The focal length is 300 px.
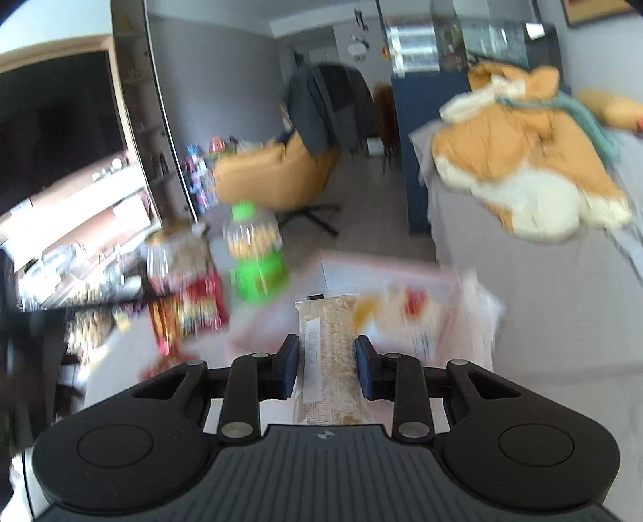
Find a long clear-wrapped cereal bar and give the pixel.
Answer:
(328, 354)

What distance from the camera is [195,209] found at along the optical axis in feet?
8.898

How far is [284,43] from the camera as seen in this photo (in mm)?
4326

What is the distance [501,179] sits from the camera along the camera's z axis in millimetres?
719

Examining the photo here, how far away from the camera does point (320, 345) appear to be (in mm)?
124

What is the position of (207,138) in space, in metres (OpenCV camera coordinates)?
(-1.353, -1.514, 2.994)

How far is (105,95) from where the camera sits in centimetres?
154.3

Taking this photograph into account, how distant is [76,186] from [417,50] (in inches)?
90.85

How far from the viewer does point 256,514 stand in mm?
35

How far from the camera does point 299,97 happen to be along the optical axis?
1211mm

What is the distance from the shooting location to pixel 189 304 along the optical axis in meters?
0.421

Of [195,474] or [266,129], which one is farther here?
[266,129]

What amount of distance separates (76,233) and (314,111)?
1.783 metres

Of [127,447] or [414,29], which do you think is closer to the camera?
[127,447]

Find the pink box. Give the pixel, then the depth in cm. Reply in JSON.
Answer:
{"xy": [402, 269], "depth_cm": 36.5}

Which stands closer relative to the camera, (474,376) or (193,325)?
(474,376)

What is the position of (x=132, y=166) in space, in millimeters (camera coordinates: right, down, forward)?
(-1520, -820, 1890)

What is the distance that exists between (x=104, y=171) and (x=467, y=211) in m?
2.327

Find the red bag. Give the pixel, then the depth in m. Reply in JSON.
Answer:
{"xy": [189, 308], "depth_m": 0.417}

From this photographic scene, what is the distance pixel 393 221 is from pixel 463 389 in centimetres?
188.5
